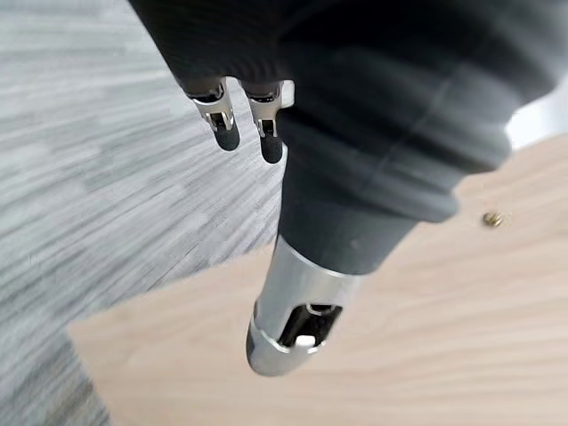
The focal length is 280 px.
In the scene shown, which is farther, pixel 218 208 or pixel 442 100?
pixel 218 208

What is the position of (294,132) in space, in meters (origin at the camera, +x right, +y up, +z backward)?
(0.002, 0.017, -0.059)

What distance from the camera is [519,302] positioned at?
128 millimetres

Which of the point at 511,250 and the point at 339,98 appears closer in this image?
the point at 339,98

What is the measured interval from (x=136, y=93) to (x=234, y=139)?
34.40 inches

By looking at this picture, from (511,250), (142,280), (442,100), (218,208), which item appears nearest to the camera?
(442,100)

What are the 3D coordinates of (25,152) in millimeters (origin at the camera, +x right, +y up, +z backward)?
(-550, 128, -613)

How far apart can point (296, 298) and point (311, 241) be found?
0.019m

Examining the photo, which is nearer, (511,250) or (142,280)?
(511,250)

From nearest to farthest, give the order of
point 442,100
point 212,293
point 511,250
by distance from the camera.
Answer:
point 442,100, point 511,250, point 212,293

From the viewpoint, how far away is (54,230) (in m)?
0.598

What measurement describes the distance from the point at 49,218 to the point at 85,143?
22.1cm

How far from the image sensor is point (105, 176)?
2.386ft

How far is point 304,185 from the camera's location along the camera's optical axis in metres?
0.062

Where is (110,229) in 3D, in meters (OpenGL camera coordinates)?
(-0.418, -0.042, -0.685)

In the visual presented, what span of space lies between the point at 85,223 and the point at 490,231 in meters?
0.755

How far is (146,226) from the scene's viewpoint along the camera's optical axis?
75.9 centimetres

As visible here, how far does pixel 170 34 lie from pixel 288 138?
0.048 metres

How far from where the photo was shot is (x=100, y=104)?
795mm

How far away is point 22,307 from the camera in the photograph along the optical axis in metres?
0.513

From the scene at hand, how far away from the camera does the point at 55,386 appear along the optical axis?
1.646 ft

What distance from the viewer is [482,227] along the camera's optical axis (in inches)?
5.13

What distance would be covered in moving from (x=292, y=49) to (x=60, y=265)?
2.343 ft
